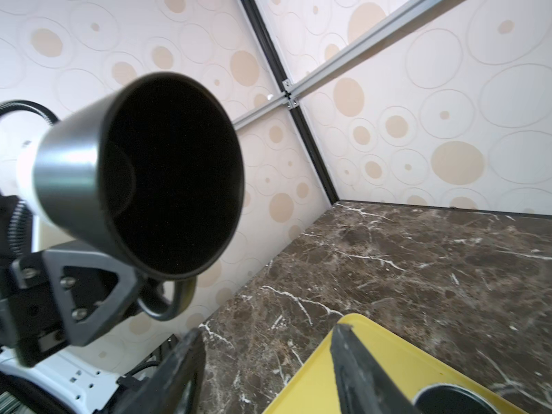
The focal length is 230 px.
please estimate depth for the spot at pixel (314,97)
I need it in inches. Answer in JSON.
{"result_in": 30.4}
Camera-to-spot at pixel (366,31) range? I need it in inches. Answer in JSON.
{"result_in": 21.3}
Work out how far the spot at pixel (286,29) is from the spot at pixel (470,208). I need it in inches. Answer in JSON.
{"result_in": 27.0}
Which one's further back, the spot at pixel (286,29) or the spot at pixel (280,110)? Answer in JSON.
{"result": "spot at pixel (280,110)"}
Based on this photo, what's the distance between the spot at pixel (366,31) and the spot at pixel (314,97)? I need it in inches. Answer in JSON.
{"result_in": 9.8}
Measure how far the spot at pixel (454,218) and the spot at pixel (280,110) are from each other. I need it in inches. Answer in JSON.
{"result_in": 23.7}
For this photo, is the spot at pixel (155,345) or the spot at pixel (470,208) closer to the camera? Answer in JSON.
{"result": "spot at pixel (470,208)"}
